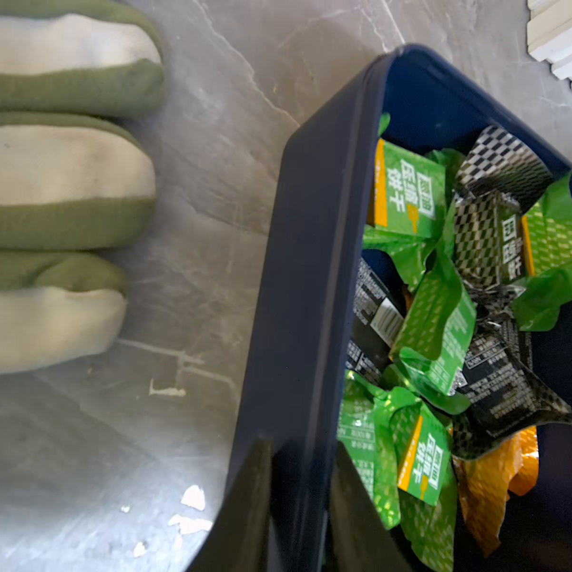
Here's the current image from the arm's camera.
Hey, is the dark blue storage box located at x=557, y=533 within 0.076 m of your fingertips right now? True or false?
=> False
how do i move the hand so it points straight at the green packet located at x=564, y=272, left/right and up/down
I need it in meters.
=> Right 0.14 m, up 0.02 m
What's the approach-axis offset to the green packet located at x=564, y=272 from the fingertips, in meters?
=> 0.08 m
